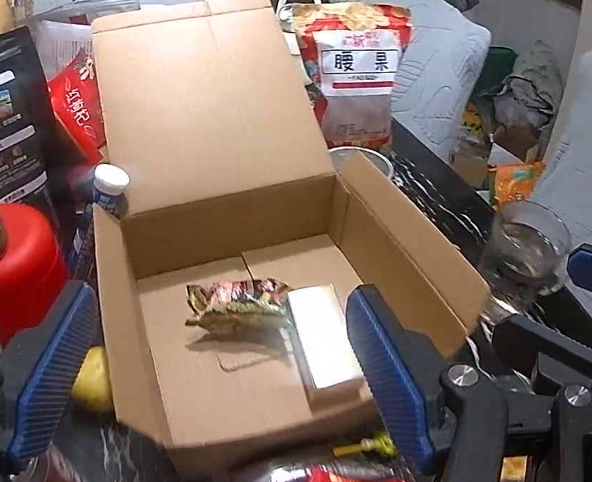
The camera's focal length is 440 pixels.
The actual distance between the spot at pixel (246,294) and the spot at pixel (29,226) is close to 194 mm.
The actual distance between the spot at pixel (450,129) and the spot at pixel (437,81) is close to 92 mm.
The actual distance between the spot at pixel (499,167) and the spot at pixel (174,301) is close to 1504 mm.
